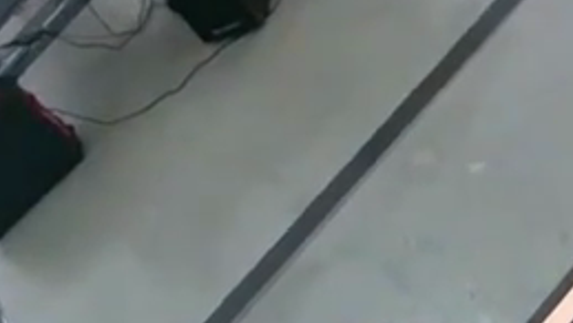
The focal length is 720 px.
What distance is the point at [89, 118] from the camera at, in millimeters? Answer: Roughly 2822 mm.
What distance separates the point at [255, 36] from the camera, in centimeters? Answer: It's 253.6 cm away.
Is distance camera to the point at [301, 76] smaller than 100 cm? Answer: Nope
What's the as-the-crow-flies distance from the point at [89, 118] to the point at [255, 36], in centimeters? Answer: 77.0 cm
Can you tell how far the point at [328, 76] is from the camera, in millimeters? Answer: Somewhere near 2188 mm.
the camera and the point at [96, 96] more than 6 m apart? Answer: Nope
